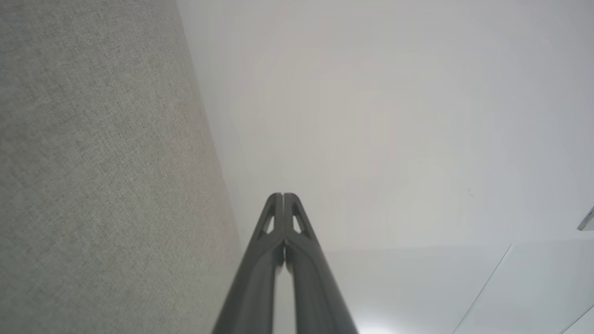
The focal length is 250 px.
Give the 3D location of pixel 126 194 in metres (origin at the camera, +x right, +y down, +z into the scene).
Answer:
(-0.132, 0.022, 0.188)

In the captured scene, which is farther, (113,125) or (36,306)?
(113,125)

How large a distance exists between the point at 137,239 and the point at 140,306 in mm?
56

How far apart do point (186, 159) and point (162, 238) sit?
0.095 metres

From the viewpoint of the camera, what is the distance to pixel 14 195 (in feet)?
0.368

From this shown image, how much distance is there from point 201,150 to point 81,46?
0.627 feet

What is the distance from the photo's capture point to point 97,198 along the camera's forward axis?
0.529ft

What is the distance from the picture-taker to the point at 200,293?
31.2cm

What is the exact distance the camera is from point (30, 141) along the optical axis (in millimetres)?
120

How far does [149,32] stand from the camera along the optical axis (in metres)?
0.230

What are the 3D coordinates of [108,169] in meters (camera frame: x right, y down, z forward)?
(-0.134, 0.002, 0.171)

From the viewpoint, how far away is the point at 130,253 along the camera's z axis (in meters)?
0.189

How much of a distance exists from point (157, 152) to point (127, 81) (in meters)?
0.067

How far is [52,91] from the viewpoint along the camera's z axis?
5.20 inches

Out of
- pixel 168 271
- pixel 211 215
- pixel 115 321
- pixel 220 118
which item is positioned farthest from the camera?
pixel 220 118

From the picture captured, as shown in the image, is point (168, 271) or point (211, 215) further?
point (211, 215)

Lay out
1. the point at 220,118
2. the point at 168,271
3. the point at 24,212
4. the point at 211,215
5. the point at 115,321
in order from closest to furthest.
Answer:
the point at 24,212 < the point at 115,321 < the point at 168,271 < the point at 211,215 < the point at 220,118

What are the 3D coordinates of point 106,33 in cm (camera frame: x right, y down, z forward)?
(-14.2, -10.0, 17.3)

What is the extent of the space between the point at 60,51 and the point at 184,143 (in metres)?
0.155

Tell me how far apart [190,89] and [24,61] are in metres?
0.209

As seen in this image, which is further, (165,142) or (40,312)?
(165,142)

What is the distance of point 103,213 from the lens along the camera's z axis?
6.49 inches

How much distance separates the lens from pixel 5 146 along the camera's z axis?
10.8 centimetres
